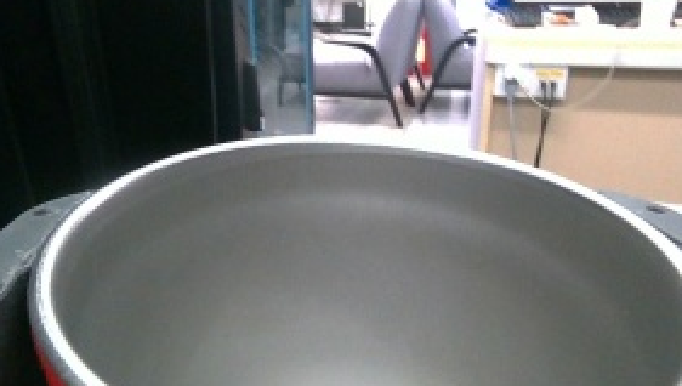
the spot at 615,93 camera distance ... 1.343 m.
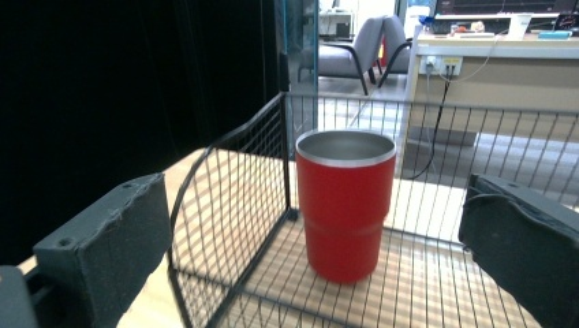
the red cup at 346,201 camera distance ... 0.230 m.
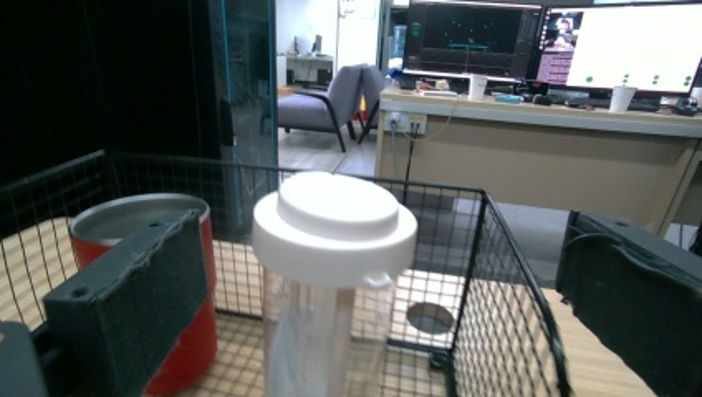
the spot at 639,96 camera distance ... 1.570 m.
